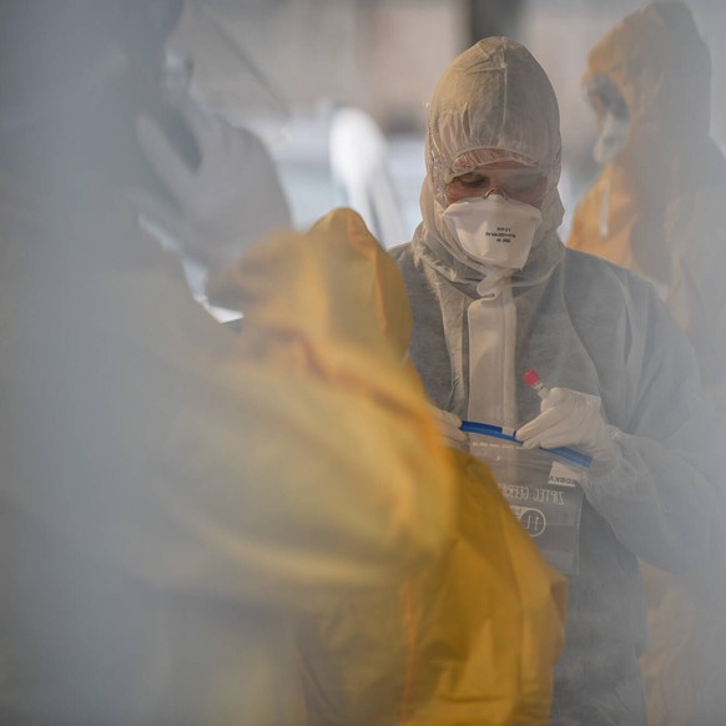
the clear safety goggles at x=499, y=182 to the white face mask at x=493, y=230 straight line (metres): 0.07
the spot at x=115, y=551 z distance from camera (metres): 2.28
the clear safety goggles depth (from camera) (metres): 2.35
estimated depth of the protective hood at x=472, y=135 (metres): 2.35
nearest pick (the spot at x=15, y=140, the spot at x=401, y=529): spot at x=401, y=529
